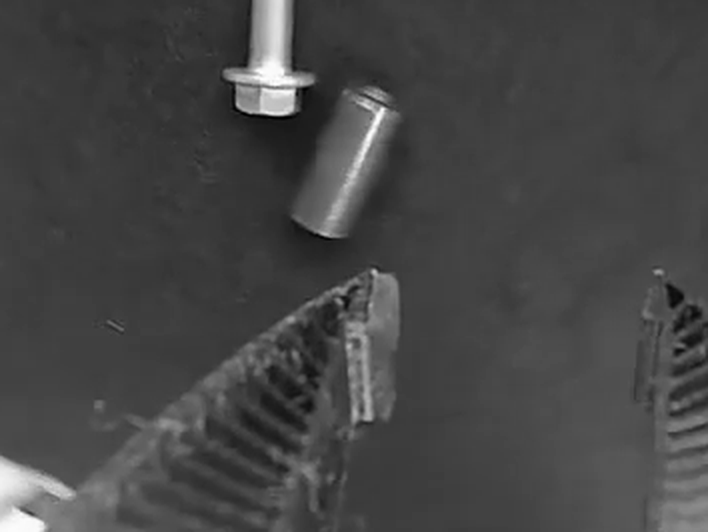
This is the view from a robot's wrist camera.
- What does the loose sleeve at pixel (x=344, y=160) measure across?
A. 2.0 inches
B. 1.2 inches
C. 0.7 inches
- C. 0.7 inches
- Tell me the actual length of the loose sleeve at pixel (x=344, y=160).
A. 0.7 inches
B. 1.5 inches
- B. 1.5 inches
